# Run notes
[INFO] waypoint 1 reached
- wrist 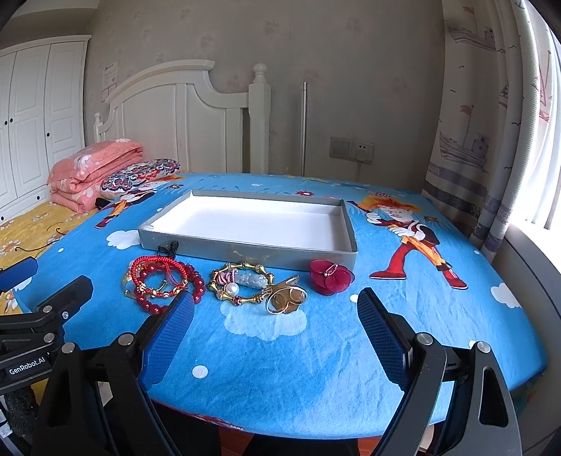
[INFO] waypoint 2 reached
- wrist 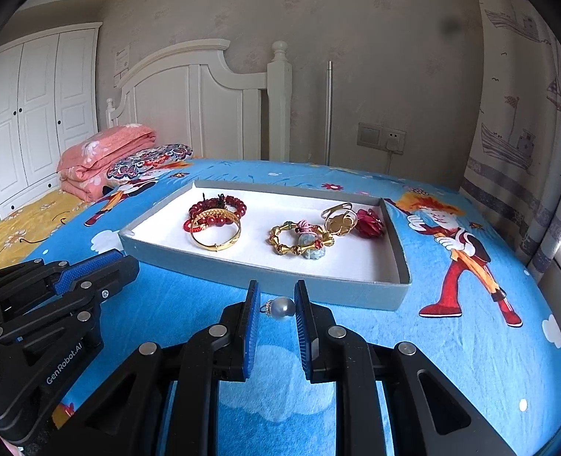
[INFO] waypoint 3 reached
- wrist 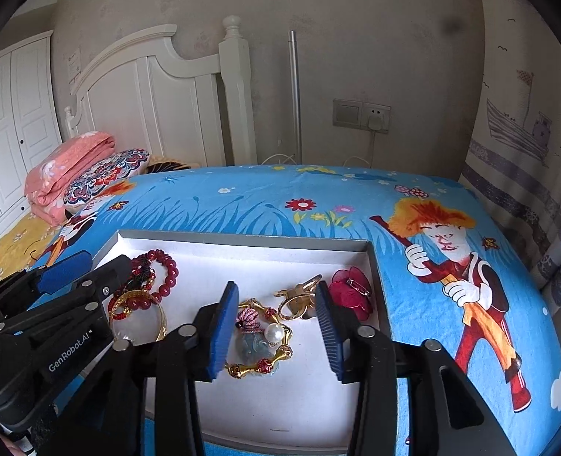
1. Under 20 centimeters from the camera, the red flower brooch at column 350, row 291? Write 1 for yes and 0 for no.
1
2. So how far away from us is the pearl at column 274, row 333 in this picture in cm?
The z-distance from the camera to the pearl at column 274, row 333 is 15.0 centimeters.
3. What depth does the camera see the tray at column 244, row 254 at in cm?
From where the picture was taken, the tray at column 244, row 254 is about 22.2 centimeters away.
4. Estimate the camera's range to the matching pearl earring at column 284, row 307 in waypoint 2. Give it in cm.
From where the picture was taken, the matching pearl earring at column 284, row 307 in waypoint 2 is about 11.2 centimeters away.
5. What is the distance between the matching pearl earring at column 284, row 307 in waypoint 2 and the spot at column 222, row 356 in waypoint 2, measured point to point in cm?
The distance separating the matching pearl earring at column 284, row 307 in waypoint 2 and the spot at column 222, row 356 in waypoint 2 is roughly 5.2 centimeters.
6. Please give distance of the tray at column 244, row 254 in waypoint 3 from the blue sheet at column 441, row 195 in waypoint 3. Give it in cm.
The 3D distance between the tray at column 244, row 254 in waypoint 3 and the blue sheet at column 441, row 195 in waypoint 3 comes to 35.1 centimeters.
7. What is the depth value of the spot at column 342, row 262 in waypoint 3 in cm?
The spot at column 342, row 262 in waypoint 3 has a depth from the camera of 21.3 centimeters.
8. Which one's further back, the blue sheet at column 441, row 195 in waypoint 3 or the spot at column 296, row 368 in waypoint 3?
Ranking the blue sheet at column 441, row 195 in waypoint 3 and the spot at column 296, row 368 in waypoint 3 by depth, the farther comes out as the blue sheet at column 441, row 195 in waypoint 3.
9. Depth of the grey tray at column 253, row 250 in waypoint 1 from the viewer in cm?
The image puts the grey tray at column 253, row 250 in waypoint 1 at a depth of 26.0 centimeters.
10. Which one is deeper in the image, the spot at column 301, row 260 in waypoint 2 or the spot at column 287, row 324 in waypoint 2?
Of the spot at column 287, row 324 in waypoint 2 and the spot at column 301, row 260 in waypoint 2, the more remote from the camera is the spot at column 301, row 260 in waypoint 2.
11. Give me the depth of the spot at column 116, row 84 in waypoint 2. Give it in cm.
The distance between the lens and the spot at column 116, row 84 in waypoint 2 is 118.8 centimeters.
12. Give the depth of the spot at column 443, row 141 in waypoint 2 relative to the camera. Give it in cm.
From where the picture was taken, the spot at column 443, row 141 in waypoint 2 is about 61.8 centimeters away.
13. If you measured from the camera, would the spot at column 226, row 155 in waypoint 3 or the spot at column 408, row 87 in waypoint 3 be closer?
Depth-wise, of the spot at column 226, row 155 in waypoint 3 and the spot at column 408, row 87 in waypoint 3, the nearer is the spot at column 408, row 87 in waypoint 3.
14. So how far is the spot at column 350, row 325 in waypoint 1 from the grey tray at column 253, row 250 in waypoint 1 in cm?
The grey tray at column 253, row 250 in waypoint 1 lies at a distance from the spot at column 350, row 325 in waypoint 1 of about 13.5 centimeters.
